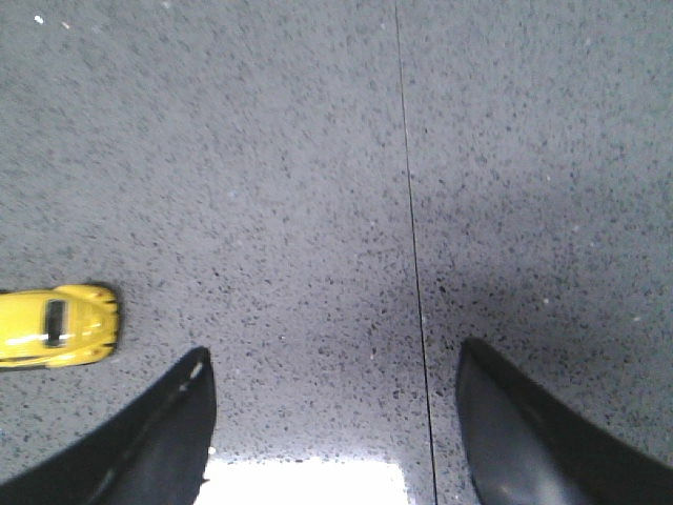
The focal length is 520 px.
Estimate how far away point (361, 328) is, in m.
0.292
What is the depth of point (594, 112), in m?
0.303
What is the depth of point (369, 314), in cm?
29.3
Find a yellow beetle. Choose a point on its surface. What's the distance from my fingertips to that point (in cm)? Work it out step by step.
Where the fingertips would meet: pixel (346, 382), depth ≈ 11.7 cm
Yellow beetle: pixel (64, 325), depth ≈ 28.2 cm
Ahead = object depth - fingertip depth = 28.2 - 11.7 = 16.5 cm
Right of the fingertips ≈ -14.8 cm
Down from the fingertips ≈ 1.4 cm
Straight-line distance = sqrt(ahead^2 + right^2 + down^2) = sqrt(16.5^2 + (-14.8)^2 + 1.4^2) = 22.2 cm
